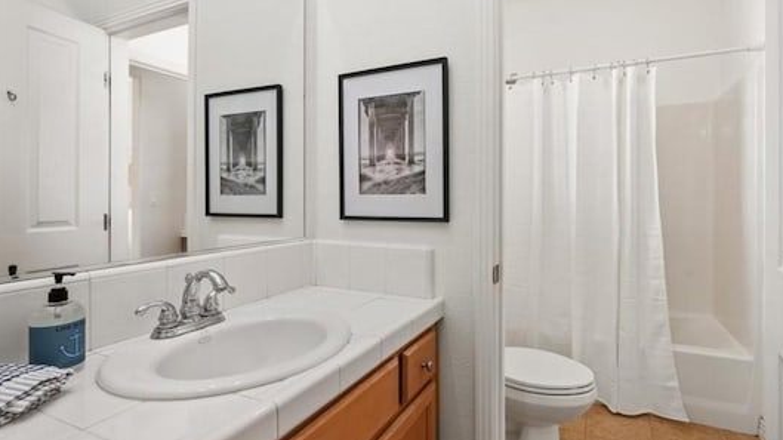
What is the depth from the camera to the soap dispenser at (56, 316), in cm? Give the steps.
Edge pixels: (57, 271), (57, 367)
Real size parallel to the image plane ≈ 17.1 cm
Size in the image = 367 - 271 = 96 px
Focal length ≈ 390 px
Distance = focal length × real size / size in the image = 390 × 17.1 / 96 = 69.5 cm
